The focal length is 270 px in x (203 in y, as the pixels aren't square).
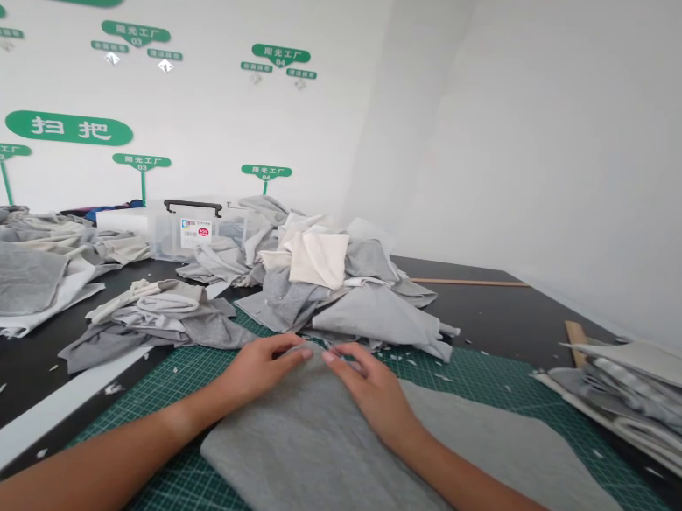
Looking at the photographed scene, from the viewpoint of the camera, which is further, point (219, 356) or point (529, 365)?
point (529, 365)

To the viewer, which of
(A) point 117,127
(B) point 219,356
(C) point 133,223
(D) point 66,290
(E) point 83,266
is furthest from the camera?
(A) point 117,127

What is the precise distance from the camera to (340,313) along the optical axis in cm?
51.3

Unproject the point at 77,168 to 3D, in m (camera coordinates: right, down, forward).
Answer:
(-1.614, -0.714, 1.256)

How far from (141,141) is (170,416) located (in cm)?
183.6

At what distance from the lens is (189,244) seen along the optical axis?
78.7 cm

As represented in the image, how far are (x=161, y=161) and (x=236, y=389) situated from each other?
1.751m

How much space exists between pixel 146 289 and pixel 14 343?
0.278 metres

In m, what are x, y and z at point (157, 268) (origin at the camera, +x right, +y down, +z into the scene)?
(-0.648, 0.067, 0.834)

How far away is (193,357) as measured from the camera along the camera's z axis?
42.3 centimetres

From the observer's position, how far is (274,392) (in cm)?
39.4

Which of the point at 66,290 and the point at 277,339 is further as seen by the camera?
the point at 66,290

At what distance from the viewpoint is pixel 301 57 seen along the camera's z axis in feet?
4.429

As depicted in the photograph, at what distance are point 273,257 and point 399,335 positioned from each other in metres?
0.325

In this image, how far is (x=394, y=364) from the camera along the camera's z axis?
542mm

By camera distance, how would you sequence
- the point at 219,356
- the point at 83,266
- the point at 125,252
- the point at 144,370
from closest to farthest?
the point at 144,370 < the point at 219,356 < the point at 83,266 < the point at 125,252

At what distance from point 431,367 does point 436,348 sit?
4.5 centimetres

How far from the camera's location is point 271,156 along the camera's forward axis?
157.8 cm

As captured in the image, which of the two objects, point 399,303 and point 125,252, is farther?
point 125,252

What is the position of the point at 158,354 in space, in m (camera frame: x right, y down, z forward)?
(-0.309, 0.228, 0.410)

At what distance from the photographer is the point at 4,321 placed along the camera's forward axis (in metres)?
0.354

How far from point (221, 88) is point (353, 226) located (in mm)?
1401

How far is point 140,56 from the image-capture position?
105.4cm
